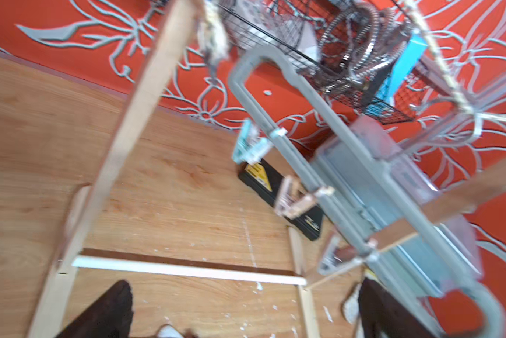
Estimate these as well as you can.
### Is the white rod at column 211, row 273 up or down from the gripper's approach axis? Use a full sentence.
In the gripper's frame, the vertical direction toward the white rod at column 211, row 273 is down.

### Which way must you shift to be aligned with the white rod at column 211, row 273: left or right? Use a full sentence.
Horizontally, the white rod at column 211, row 273 is offset from the gripper to the left.

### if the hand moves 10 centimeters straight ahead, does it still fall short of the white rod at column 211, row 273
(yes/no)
Yes.

